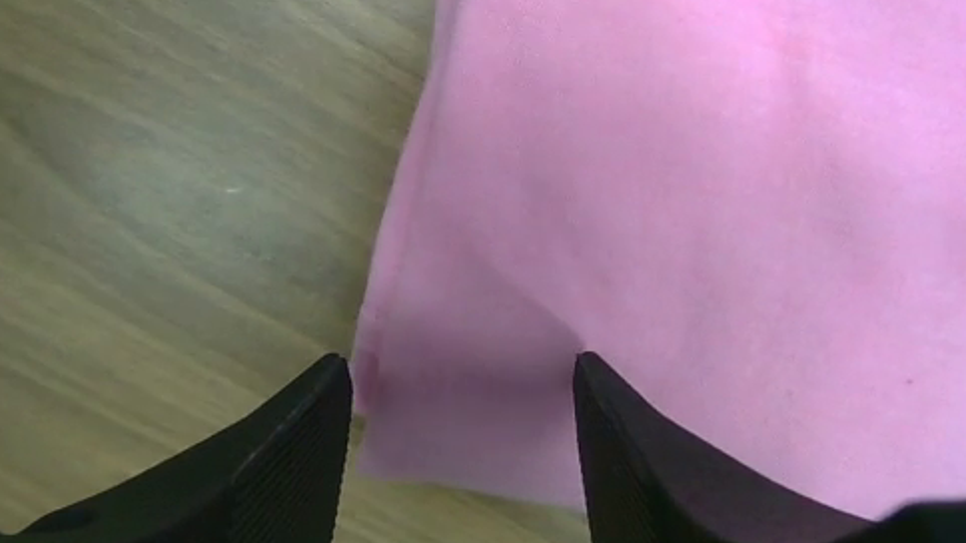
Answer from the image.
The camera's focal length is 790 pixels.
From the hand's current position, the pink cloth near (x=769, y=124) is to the right.
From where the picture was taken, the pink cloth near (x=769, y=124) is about 6 in away.
